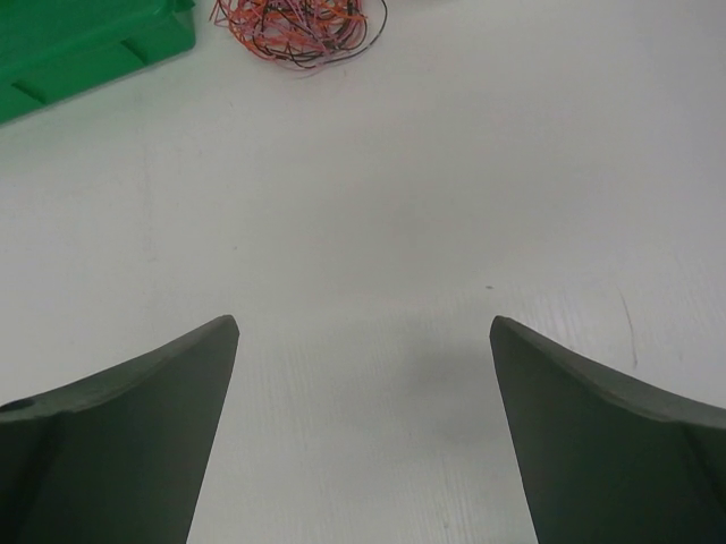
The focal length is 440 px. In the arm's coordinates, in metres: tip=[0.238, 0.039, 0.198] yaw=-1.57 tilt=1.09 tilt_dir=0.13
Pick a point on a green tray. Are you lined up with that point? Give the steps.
Green tray: pixel (64, 48)
Where the gripper would land if lowered vertically: (424, 347)
Error right in the picture ≈ -0.304 m
Error up in the picture ≈ 0.263 m
Picture right, in the arm's axes = (cos(yaw), sin(yaw)) = (cos(-1.57), sin(-1.57)) = (0.001, -1.000)
Picture up, in the arm's axes = (-sin(yaw), cos(yaw)) = (1.000, 0.001)
Move = error right × picture right + error up × picture up = -0.304 × (0.001, -1.000) + 0.263 × (1.000, 0.001) = (0.263, 0.304) m
New position = tip + move = (0.238, 0.039) + (0.263, 0.304) = (0.501, 0.343) m
Distance to move = √(0.263² + 0.304²) = 0.402 m
Lined up (within 0.02 m)? 0.402 ≥ 0.02, so no
